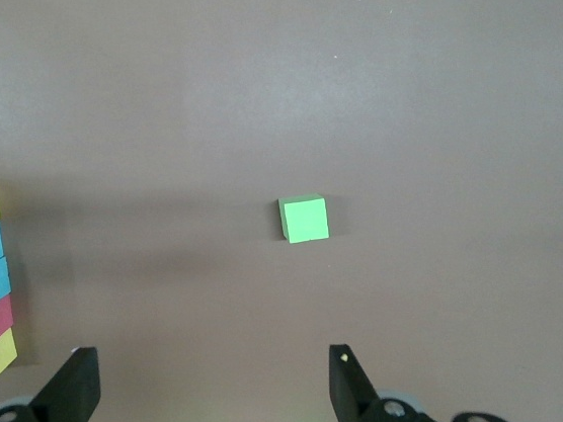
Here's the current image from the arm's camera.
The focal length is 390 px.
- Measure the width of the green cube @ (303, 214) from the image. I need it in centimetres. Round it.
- Somewhere near 7 cm.
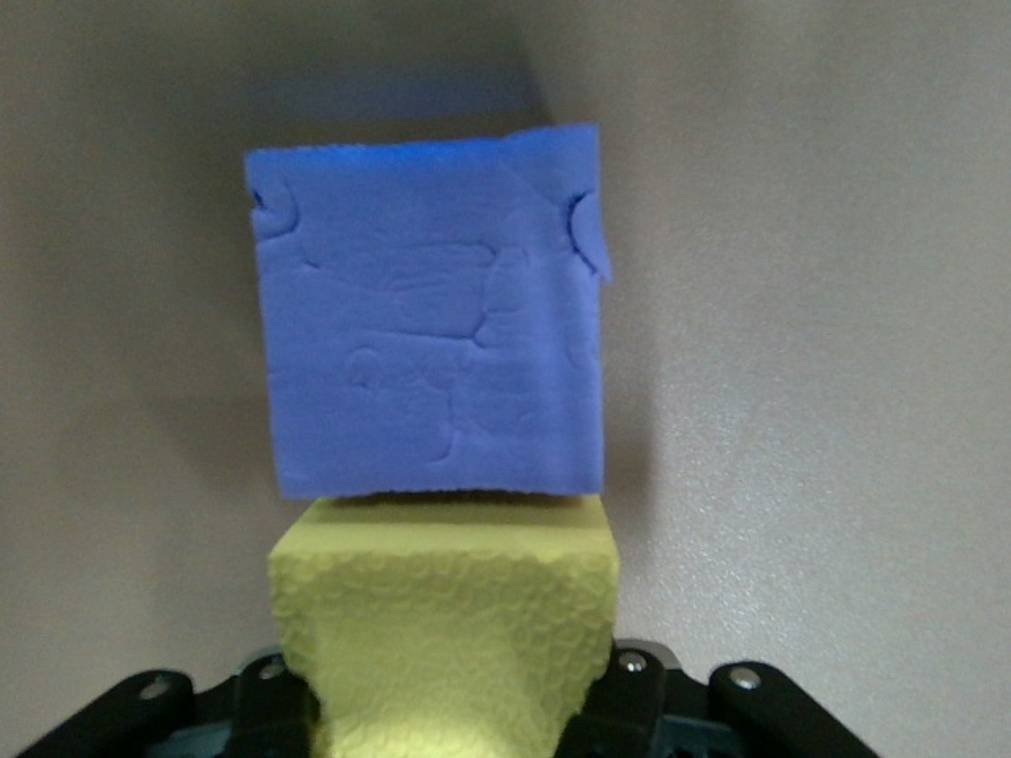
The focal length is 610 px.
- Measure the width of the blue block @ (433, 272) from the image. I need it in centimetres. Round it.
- Somewhere near 6 cm.
